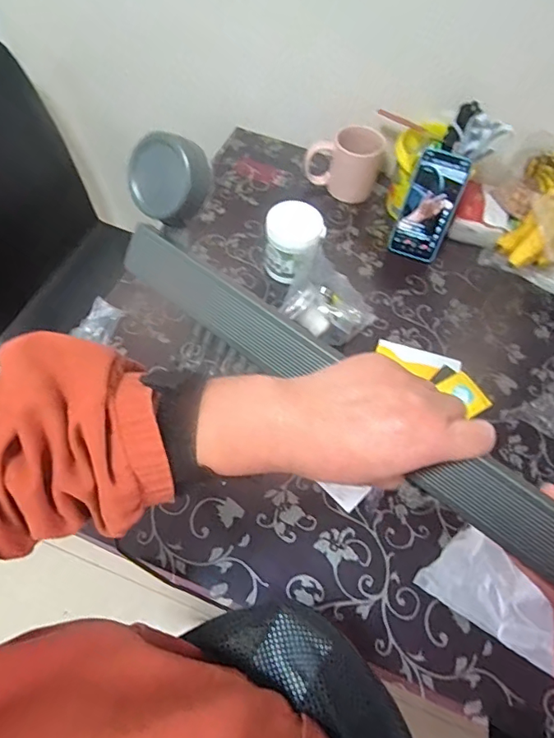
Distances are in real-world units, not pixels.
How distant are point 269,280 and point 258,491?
346mm

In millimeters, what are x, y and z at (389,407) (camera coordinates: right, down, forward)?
(62, 21, 270)

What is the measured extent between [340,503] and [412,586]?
12.4cm

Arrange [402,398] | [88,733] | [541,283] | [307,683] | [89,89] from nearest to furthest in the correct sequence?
1. [88,733]
2. [402,398]
3. [307,683]
4. [541,283]
5. [89,89]

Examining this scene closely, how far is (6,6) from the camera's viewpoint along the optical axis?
3.073ft

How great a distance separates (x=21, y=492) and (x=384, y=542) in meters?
0.47

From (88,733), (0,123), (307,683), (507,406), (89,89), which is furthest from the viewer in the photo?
(89,89)

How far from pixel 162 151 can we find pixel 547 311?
69.4cm

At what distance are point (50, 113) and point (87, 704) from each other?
114.7 centimetres

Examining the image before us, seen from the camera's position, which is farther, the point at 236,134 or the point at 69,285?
the point at 69,285

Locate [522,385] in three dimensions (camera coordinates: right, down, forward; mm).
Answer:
(362, 24, 722)

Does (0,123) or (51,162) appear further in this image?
(51,162)

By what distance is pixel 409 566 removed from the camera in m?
0.59

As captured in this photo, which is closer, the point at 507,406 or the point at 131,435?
the point at 131,435

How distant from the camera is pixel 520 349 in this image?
29.63 inches

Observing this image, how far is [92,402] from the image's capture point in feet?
0.77

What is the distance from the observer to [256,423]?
0.26m

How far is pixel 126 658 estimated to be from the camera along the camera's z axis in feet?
0.86

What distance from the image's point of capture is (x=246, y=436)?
25.5 centimetres

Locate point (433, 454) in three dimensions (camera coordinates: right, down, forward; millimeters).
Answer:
(87, 48, 272)

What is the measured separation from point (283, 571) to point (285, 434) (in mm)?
377

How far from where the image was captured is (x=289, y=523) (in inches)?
23.81

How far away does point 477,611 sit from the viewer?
551mm
